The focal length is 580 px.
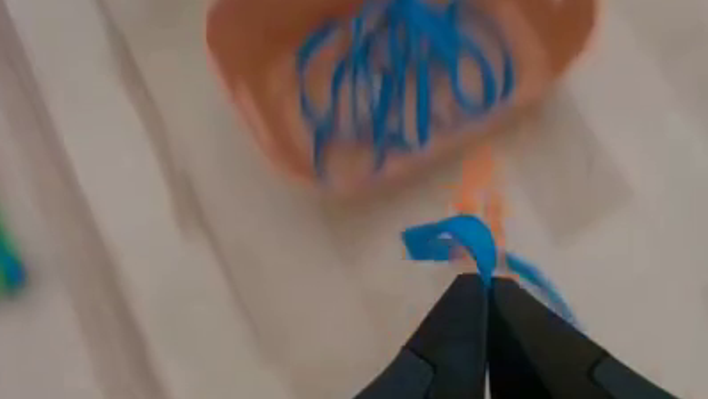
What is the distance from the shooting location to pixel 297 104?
0.962ft

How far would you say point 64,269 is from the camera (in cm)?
29.1

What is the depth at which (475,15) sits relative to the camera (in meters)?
0.29

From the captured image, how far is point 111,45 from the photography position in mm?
320

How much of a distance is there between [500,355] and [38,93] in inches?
11.96

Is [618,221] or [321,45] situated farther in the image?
[321,45]

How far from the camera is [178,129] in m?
0.30

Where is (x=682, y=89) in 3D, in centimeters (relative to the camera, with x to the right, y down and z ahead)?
(16.8, -5.6, 27.5)

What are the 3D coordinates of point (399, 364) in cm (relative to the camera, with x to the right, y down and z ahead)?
(0.6, 2.0, 7.0)

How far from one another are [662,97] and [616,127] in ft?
0.10

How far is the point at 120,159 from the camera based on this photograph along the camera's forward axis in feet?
0.99

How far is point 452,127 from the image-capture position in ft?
0.92

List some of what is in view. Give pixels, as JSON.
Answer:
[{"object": "orange strand", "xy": [479, 196]}, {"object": "blue rubber band", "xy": [456, 243]}]

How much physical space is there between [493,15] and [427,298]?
0.485ft

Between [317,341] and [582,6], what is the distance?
0.19 meters

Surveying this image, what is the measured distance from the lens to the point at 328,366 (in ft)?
0.87

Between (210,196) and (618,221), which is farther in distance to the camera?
(210,196)

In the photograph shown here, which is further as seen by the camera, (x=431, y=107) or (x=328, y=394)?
(x=431, y=107)
